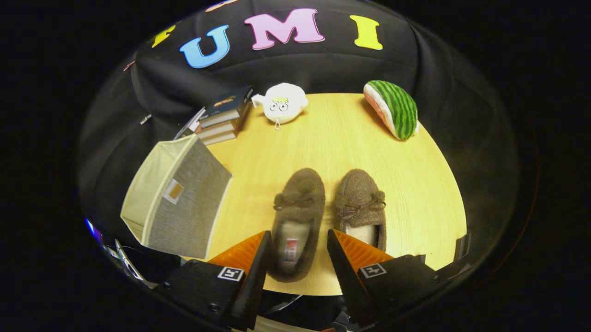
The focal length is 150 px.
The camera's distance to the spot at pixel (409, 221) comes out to 23.4 cm.
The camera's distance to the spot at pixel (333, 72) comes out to 61.3 cm.
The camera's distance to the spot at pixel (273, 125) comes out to 50.7 cm.
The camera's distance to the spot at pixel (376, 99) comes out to 37.0 cm.
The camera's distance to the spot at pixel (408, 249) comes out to 19.5 cm.
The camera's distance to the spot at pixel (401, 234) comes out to 22.1 cm.
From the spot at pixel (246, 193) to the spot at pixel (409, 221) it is 37.1 cm.
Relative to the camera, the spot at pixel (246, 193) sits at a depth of 34.4 cm.
